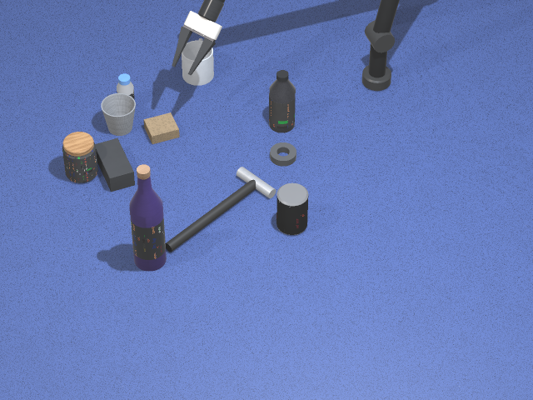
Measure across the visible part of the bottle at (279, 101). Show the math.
Actual size ~ 6.5 cm
Endpoints: (269, 101), (295, 101)
Size in the image = 295 - 269 = 26 px
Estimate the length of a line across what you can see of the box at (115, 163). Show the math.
Actual size ~ 6.8 cm
Endpoints: (102, 170), (127, 159)
Size in the image = sqrt((127 - 102)**2 + (170 - 159)**2) = 27 px
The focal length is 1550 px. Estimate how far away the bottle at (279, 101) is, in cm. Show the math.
Depth = focal length * actual size / size in the image = 1550 * 6.5 / 26 = 387.5 cm
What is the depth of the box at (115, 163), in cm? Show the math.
Depth = focal length * actual size / size in the image = 1550 * 6.8 / 27 = 390.4 cm
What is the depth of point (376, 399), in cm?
337.6
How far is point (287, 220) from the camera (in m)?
3.665
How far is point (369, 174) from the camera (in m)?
3.846
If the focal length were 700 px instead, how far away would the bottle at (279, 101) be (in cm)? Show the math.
Depth = focal length * actual size / size in the image = 700 * 6.5 / 26 = 175.0 cm
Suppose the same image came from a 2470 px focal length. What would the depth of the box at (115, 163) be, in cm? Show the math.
Depth = focal length * actual size / size in the image = 2470 * 6.8 / 27 = 622.1 cm
